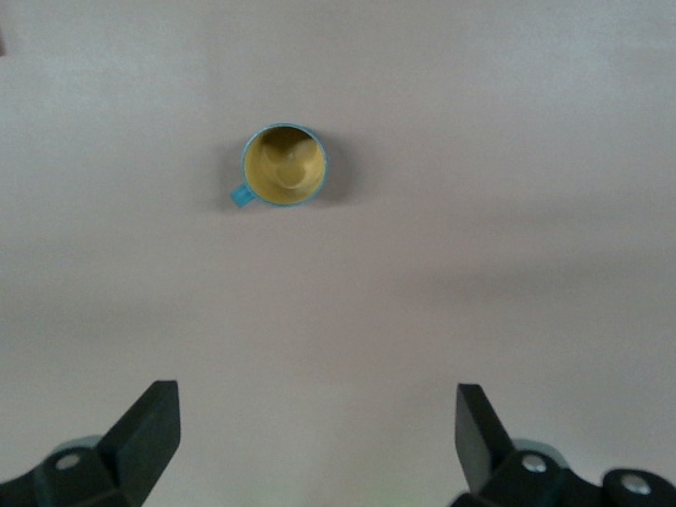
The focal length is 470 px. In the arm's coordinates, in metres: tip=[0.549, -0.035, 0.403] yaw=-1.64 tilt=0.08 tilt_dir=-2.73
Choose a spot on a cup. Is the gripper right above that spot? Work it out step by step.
Cup: pixel (284, 165)
Where the gripper would land: (327, 209)
Offset right in the picture: about -0.049 m
Offset up in the picture: about 0.052 m
Picture right, in the arm's axes = (cos(yaw), sin(yaw)) = (cos(-1.64), sin(-1.64)) = (-0.069, -0.998)
Picture up, in the arm's axes = (-sin(yaw), cos(yaw)) = (0.998, -0.069)
Move = offset right * picture right + offset up * picture up = -0.049 * (-0.069, -0.998) + 0.052 * (0.998, -0.069) = (0.055, 0.045) m
New position = tip + move = (0.549, -0.035) + (0.055, 0.045) = (0.604, 0.010) m
Distance to move = sqrt(0.055^2 + 0.045^2) = 0.071 m
Lined up (within 0.02 m)? 0.071 >= 0.02, so no
